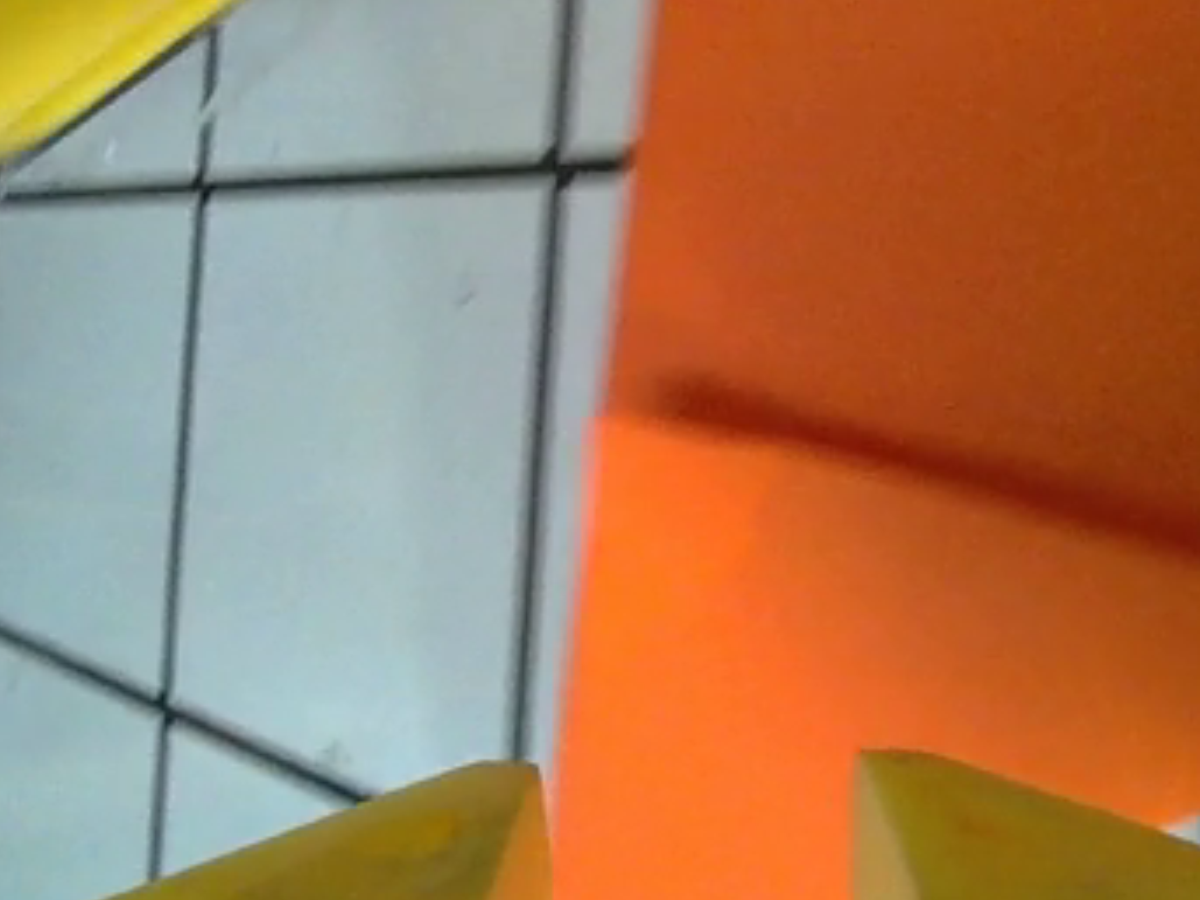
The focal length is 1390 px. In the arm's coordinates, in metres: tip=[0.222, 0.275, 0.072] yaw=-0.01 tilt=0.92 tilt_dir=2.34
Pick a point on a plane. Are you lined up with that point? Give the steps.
Plane: pixel (1156, 166)
Spot straight below the gripper: (1116, 719)
Error right in the picture ≈ 0.008 m
Error up in the picture ≈ 0.055 m
Picture right, in the arm's axes = (cos(yaw), sin(yaw)) = (cos(-0.01), sin(-0.01)) = (1.000, -0.010)
Picture up, in the arm's axes = (-sin(yaw), cos(yaw)) = (0.010, 1.000)
Move = error right · picture right + error up · picture up = 0.008 · (1.000, -0.010) + 0.055 · (0.010, 1.000) = (0.009, 0.055) m
New position = tip + move = (0.222, 0.275) + (0.009, 0.055) = (0.231, 0.330) m
Length of the move = √(0.009² + 0.055²) = 0.056 m
Lined up (within 0.02 m)? 0.056 ≥ 0.02, so no
